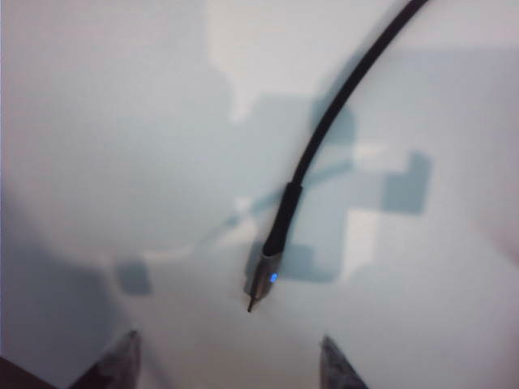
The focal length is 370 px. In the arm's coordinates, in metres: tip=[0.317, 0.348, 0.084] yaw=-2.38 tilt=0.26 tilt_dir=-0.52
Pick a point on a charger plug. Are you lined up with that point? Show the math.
Charger plug: at (263, 279)
Where the gripper would land: (252, 256)
Gap right in the image ≈ 0.004 m
Gap up in the image ≈ -0.008 m
Image right, in the arm's axes = (cos(yaw), sin(yaw)) = (cos(-2.38), sin(-2.38)) = (-0.724, -0.690)
Image up, in the arm's axes = (-sin(yaw), cos(yaw)) = (0.690, -0.724)
Move = gap right · image right + gap up · image up = 0.004 · (-0.724, -0.690) + (-0.008) · (0.690, -0.724) = (-0.008, 0.003) m
New position = tip + move = (0.317, 0.348) + (-0.008, 0.003) = (0.309, 0.351) m
Distance to move = √((-0.008)² + 0.003²) = 0.009 m
Lined up (within 0.02 m)? 0.009 < 0.02, so yes
